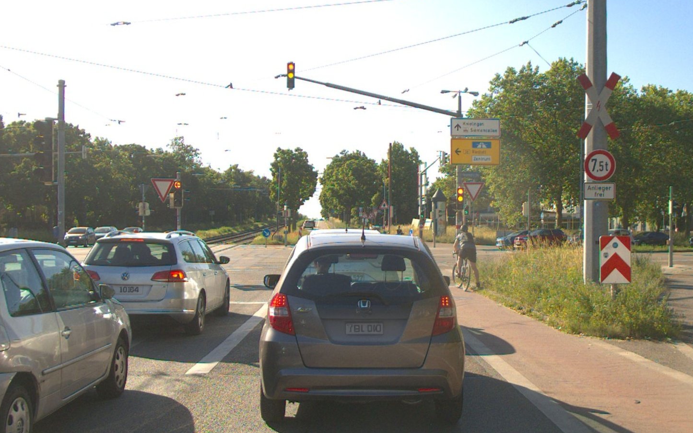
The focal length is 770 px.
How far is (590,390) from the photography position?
7.67 m

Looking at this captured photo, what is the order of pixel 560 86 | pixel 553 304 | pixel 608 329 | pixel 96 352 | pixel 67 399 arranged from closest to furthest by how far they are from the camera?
pixel 67 399
pixel 96 352
pixel 608 329
pixel 553 304
pixel 560 86

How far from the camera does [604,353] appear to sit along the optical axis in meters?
10.0

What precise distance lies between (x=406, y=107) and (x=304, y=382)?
24.6 m

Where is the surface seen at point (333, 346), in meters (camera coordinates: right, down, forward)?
(-0.10, 0.94, 5.87)

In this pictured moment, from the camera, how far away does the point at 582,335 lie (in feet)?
39.6

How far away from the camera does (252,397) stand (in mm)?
7319

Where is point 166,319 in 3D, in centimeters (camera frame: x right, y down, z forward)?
(-251, 137, 1089)

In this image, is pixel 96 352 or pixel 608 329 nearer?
pixel 96 352

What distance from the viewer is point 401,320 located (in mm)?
5899

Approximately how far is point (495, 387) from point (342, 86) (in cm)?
2109

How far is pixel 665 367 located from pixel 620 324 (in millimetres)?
3115

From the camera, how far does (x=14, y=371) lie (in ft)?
15.8

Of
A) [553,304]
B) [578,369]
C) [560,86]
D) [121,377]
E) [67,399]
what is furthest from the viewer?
[560,86]

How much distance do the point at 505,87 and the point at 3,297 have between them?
74.1 m

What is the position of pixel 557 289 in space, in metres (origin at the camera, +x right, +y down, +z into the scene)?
(3.96, 1.30, 14.39)

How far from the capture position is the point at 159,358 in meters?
9.52

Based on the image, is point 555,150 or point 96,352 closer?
point 96,352

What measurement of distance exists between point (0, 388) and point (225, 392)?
293 cm

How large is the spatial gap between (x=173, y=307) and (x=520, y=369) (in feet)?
16.1

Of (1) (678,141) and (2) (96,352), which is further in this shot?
(1) (678,141)

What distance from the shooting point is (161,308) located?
10.8m

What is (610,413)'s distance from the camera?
22.1 ft
